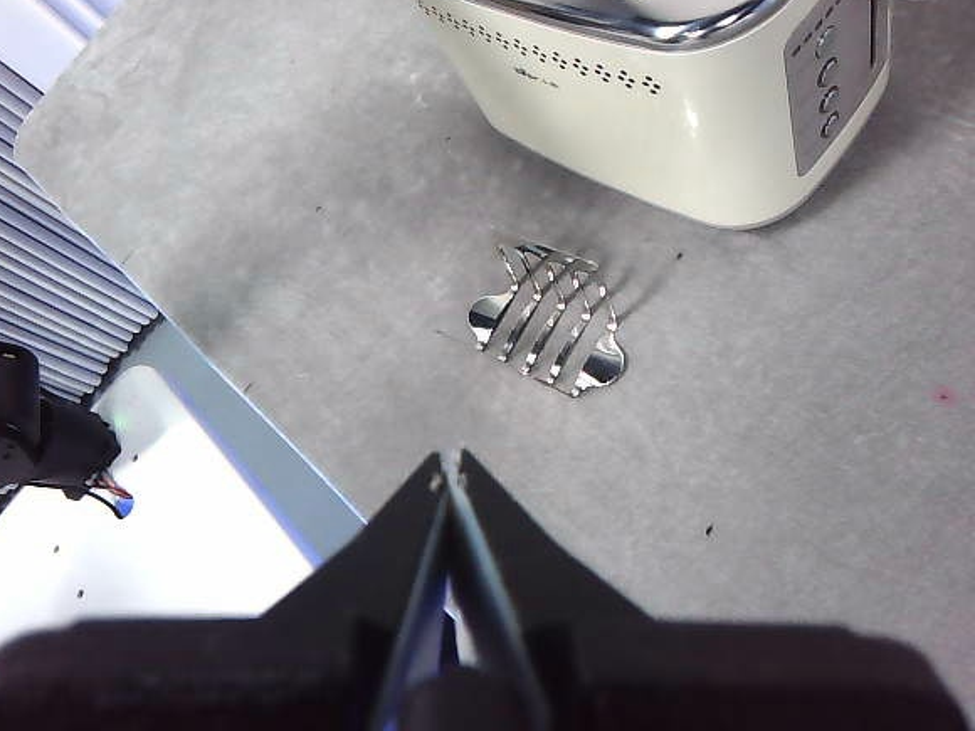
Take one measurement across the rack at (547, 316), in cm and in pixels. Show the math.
Actual size ≈ 8.6 cm
Edges: (530, 375), (584, 257)
Size in pixels = √((584 - 530)² + (375 - 257)²) = 130 px
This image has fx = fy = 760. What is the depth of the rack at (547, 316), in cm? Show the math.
Depth = focal length · actual size / size in pixels = 760 · 8.6 / 130 = 50.3 cm
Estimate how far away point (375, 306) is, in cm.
55.7
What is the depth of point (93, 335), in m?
1.716
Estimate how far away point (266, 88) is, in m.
0.714
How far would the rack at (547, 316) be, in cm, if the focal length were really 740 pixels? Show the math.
Depth = focal length · actual size / size in pixels = 740 · 8.6 / 130 = 49.0 cm
